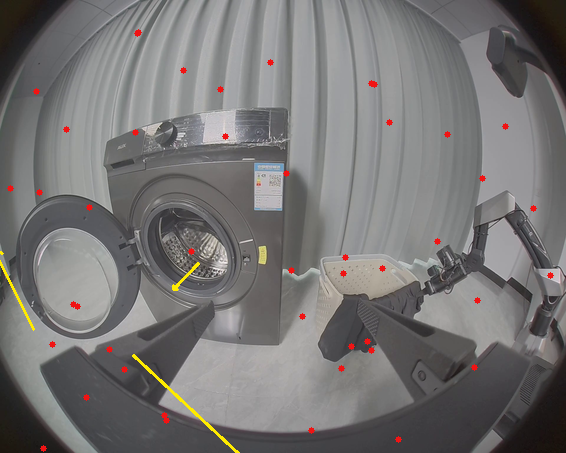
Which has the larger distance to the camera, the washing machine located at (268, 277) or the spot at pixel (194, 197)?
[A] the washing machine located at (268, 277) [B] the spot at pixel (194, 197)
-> A
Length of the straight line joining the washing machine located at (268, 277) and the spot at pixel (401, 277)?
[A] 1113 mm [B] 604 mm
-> B
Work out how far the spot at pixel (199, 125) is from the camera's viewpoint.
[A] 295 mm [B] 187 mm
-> A
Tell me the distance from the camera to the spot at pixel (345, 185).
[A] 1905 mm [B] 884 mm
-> B
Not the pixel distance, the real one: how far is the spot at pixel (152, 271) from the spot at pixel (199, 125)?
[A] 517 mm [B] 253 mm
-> A
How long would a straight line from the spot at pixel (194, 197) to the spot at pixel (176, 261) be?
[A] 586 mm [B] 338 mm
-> B
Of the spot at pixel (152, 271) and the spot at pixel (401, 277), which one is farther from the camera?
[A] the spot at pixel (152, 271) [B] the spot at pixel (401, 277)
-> B
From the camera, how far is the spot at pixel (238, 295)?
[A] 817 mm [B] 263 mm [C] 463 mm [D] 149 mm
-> C
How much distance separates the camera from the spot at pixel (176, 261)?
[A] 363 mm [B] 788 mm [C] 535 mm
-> C
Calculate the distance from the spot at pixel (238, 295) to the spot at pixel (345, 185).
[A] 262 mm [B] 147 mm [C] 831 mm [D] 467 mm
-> C
